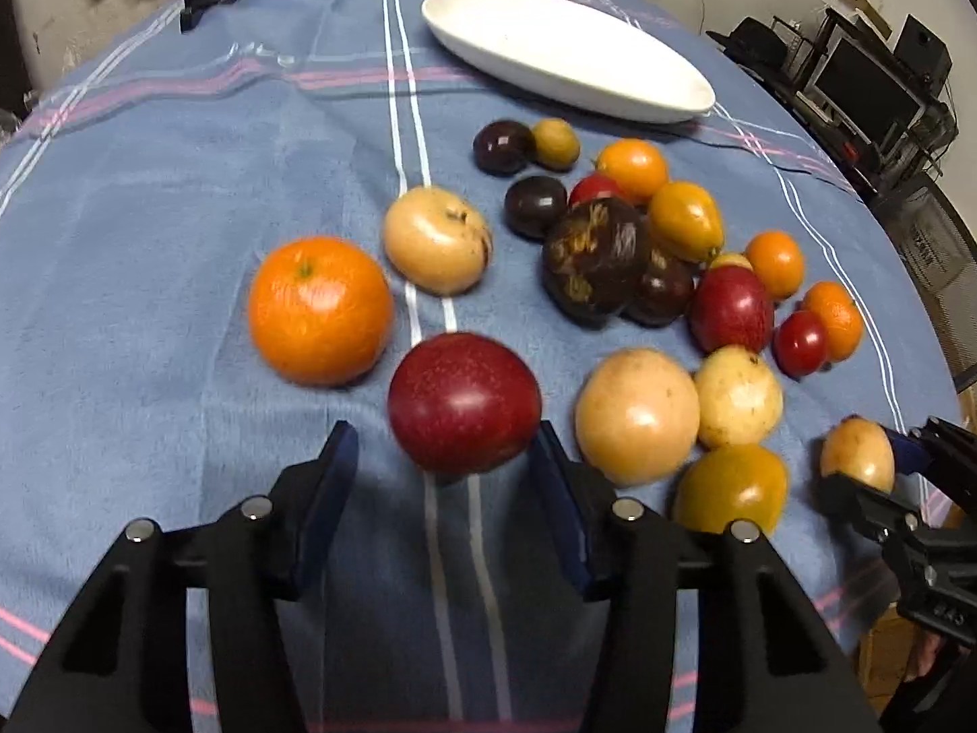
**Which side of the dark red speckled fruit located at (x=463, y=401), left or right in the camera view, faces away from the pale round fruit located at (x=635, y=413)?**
left

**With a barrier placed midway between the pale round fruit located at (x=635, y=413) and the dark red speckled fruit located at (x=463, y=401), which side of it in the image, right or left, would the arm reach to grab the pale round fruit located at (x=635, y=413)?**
right

